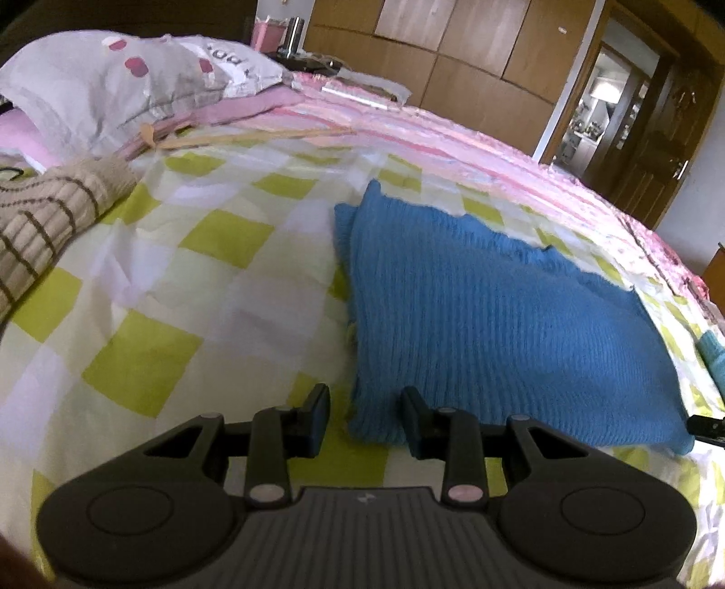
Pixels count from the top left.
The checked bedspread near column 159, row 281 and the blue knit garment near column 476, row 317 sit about 8in from each other.
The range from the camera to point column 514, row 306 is 9in.
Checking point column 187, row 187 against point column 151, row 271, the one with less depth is point column 151, row 271.
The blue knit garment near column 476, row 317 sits 8in from the camera.
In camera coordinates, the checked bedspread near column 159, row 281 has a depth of 7in.
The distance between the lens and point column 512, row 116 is 70in.
